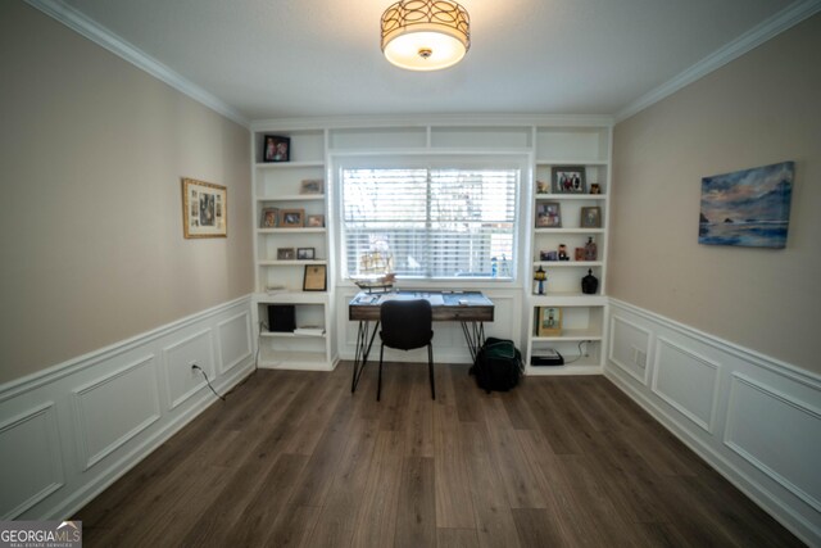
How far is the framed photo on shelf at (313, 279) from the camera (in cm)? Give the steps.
Edge pixels: (314, 264), (314, 291)
True size ≈ 29.4 cm
Size in pixels = 291 − 264 = 27 px
Focal length ≈ 320 px
Depth = focal length × true size ÷ size in pixels = 320 × 29.4 ÷ 27 = 348.4 cm
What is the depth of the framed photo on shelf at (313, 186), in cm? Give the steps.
Edge pixels: (300, 186), (324, 186)
True size ≈ 25.3 cm
Size in pixels = 324 − 300 = 24 px
Depth = focal length × true size ÷ size in pixels = 320 × 25.3 ÷ 24 = 337.3 cm
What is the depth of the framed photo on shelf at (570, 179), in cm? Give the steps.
Edge pixels: (551, 180), (586, 180)
True size ≈ 35.5 cm
Size in pixels = 586 − 551 = 35 px
Depth = focal length × true size ÷ size in pixels = 320 × 35.5 ÷ 35 = 324.6 cm
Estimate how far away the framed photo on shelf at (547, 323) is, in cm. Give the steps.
Edge pixels: (549, 306), (549, 336)
True size ≈ 30.2 cm
Size in pixels = 336 − 306 = 30 px
Depth = focal length × true size ÷ size in pixels = 320 × 30.2 ÷ 30 = 322.1 cm
